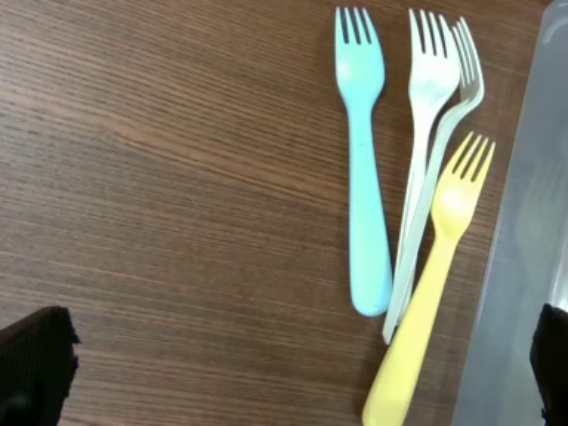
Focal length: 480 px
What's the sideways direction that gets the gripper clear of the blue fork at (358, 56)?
left
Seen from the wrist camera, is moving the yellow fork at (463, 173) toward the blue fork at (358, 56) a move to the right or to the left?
left
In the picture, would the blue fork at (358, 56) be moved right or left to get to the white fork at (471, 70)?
right
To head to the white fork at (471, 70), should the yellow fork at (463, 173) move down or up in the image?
up
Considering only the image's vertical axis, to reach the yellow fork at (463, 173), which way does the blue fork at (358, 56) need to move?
down
